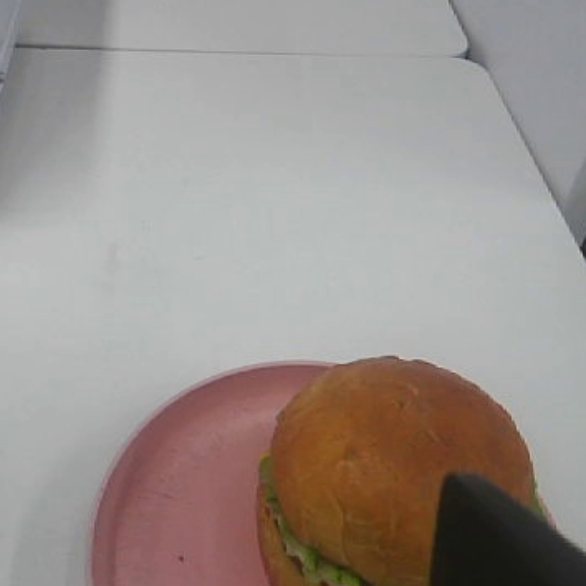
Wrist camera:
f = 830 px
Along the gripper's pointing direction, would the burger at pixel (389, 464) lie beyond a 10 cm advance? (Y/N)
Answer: Y
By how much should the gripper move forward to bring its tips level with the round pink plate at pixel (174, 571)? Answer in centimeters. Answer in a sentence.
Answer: I'd say 20.3 cm.
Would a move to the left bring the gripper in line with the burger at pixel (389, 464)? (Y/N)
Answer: N
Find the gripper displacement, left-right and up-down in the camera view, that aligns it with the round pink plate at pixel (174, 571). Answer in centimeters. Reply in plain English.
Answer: 1.1 cm to the left and 16.9 cm down in the gripper frame.
